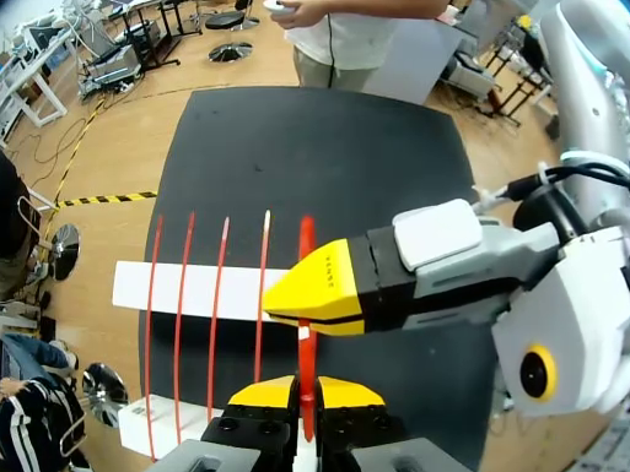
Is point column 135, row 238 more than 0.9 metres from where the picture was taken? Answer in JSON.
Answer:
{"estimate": true}
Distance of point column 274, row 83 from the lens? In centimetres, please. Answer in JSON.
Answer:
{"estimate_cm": 161.9}
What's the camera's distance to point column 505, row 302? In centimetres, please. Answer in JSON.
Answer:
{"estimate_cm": 10.8}
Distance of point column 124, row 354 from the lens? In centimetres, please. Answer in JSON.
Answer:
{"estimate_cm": 95.6}
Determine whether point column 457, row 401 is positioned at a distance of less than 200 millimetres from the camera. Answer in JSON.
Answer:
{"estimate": false}
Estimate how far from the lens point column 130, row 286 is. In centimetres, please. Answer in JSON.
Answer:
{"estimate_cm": 27.5}
